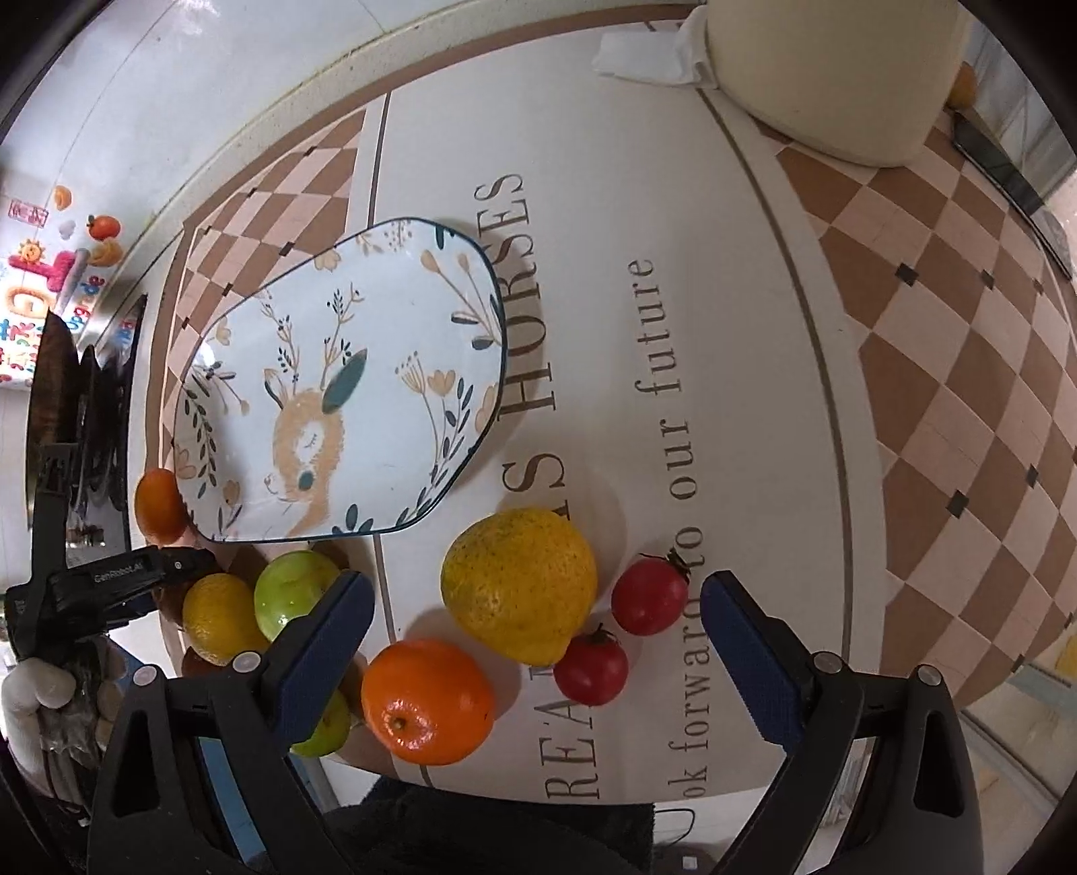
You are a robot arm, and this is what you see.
Is the yellow fruit at (517, 575) narrow enough for the jaws at an opening of 9cm? Write 1 for yes and 0 for no.
Answer:
1
Which direction, right or left, would a robot push the oval floral plate at (338, 402) to get it to the yellow fruit at (517, 575)?
Answer:
right
Imagine sliding the orange at (428, 696) to where the oval floral plate at (338, 402) is: how far left/right, up/down and forward/back does it go, by the camera's axes? Report lengths in cm. A rough figure will do. Positive means right and up and forward.
Answer:
[-6, 13, 6]
